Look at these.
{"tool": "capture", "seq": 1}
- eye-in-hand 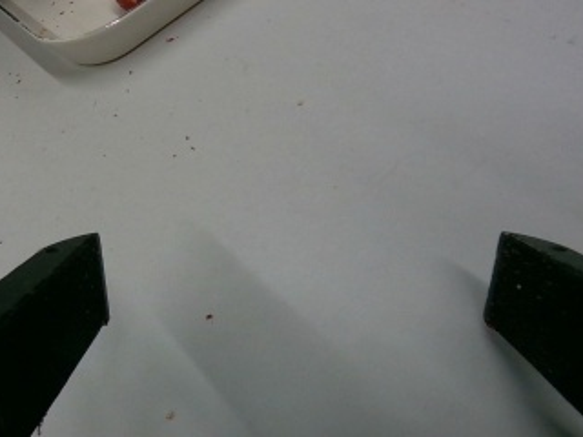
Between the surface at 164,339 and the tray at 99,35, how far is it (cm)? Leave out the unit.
13.2

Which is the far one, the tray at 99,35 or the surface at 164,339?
tray at 99,35

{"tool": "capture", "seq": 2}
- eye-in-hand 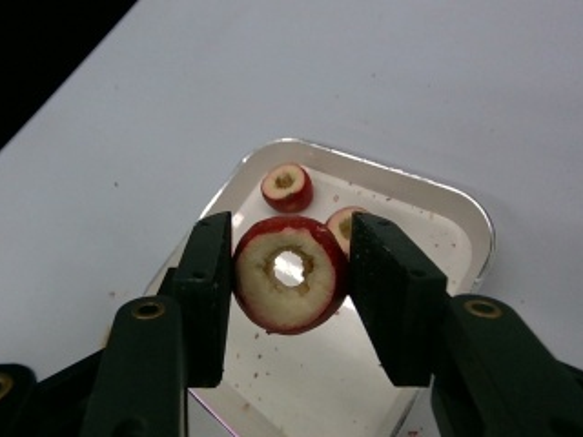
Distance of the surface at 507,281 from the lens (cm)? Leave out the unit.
18.5

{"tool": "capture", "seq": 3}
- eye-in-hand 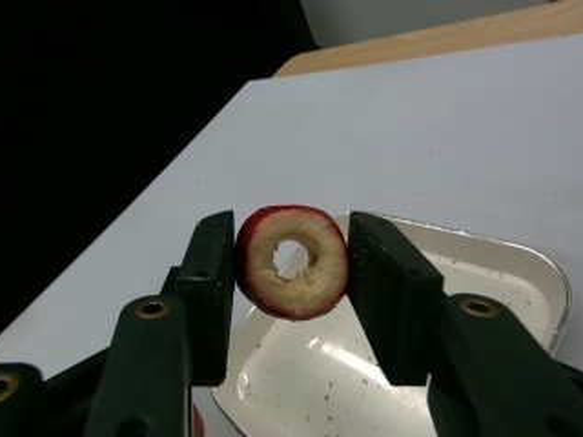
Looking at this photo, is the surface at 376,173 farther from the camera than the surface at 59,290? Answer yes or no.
no

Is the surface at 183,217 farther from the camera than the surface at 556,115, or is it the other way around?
surface at 183,217

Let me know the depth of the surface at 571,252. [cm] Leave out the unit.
20.6

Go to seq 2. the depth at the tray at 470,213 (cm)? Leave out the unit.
19.1

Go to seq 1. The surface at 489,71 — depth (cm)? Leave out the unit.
14.4

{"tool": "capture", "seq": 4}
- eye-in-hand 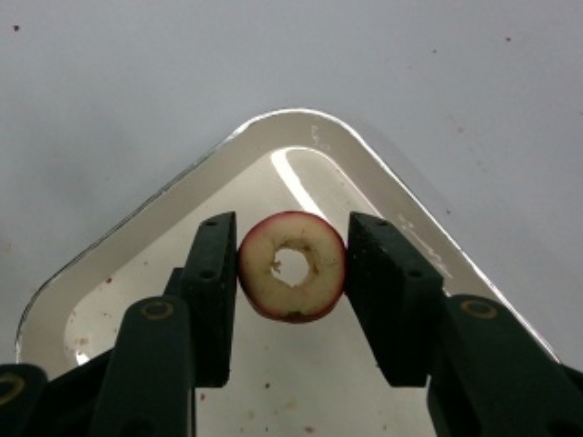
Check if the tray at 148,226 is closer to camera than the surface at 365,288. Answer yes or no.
no

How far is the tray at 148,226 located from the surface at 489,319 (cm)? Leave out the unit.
12.0

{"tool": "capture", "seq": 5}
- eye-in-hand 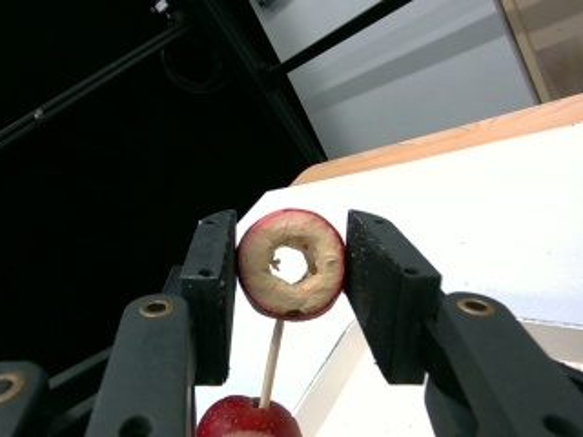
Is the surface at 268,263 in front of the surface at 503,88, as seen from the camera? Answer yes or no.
yes

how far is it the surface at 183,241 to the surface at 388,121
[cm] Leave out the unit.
95.5

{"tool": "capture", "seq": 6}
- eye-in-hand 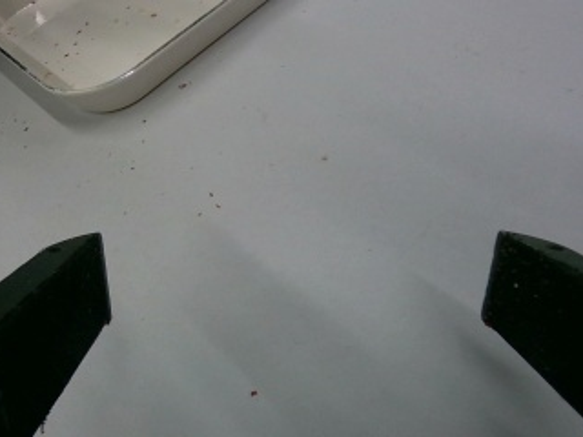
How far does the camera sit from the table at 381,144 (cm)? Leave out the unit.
14.9

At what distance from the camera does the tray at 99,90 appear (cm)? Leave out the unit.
15.7

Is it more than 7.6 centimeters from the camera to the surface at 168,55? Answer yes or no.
yes

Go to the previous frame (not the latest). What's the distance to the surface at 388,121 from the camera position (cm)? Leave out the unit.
162.6

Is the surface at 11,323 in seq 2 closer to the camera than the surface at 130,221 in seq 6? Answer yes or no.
no

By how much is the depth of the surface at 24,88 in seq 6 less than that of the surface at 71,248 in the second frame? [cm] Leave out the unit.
10.4

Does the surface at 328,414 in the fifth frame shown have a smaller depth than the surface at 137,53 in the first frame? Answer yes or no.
no

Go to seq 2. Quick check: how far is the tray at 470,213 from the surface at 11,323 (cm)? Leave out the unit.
31.8

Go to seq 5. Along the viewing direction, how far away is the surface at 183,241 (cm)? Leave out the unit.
121.4

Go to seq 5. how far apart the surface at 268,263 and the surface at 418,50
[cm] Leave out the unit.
153.2

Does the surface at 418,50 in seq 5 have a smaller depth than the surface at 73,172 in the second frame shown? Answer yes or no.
no

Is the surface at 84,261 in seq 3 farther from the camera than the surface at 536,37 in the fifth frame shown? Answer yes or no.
no

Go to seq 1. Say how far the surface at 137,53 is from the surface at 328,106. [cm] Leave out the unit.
9.9

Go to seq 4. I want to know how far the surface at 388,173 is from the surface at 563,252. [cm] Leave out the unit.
7.1

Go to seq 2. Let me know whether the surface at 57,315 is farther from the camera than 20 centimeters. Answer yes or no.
yes

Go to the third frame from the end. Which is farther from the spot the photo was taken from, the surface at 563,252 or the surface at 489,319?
surface at 563,252

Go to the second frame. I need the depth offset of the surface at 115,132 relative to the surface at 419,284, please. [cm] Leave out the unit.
28.7

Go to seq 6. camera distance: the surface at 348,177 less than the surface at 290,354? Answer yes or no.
no

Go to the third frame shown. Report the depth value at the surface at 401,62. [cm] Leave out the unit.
41.5

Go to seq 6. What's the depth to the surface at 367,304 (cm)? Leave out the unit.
11.9

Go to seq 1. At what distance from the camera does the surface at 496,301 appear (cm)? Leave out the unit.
8.7

